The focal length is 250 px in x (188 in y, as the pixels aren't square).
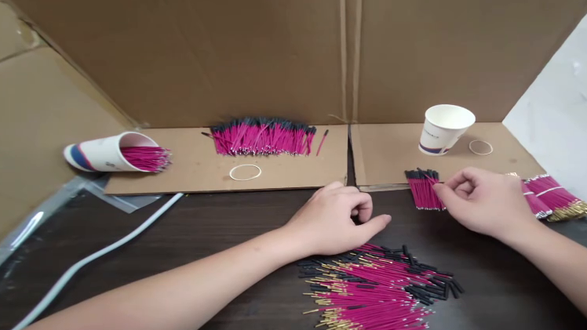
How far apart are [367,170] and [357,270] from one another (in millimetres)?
215

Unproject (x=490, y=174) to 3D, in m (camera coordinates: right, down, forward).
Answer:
(0.227, 0.009, 0.251)

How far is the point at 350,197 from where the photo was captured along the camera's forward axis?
293 mm

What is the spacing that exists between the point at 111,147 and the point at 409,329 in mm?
480

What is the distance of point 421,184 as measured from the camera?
1.183ft

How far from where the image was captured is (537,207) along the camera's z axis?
263 mm

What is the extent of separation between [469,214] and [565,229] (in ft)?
0.618

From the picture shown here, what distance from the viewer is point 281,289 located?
0.269m

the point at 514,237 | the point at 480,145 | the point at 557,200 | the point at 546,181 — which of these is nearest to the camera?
the point at 514,237

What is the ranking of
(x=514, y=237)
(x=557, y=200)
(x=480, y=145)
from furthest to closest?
(x=480, y=145) → (x=557, y=200) → (x=514, y=237)

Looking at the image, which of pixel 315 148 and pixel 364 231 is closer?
pixel 364 231

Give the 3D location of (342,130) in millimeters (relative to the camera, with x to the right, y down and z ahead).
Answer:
(94, -87, 492)

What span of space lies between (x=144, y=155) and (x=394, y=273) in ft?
1.438

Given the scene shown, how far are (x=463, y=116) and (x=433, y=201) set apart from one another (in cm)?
17.6

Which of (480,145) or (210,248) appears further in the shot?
(480,145)

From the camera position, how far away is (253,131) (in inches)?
19.03

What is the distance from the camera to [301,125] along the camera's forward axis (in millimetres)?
493

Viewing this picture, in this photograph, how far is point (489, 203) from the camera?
0.780 ft

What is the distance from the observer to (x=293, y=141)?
1.542 feet

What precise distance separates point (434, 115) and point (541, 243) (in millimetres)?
269

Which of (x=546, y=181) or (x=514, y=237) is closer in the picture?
(x=514, y=237)

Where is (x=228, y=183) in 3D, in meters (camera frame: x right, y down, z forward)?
(-0.096, 0.040, 0.418)

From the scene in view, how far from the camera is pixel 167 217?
40.1 centimetres
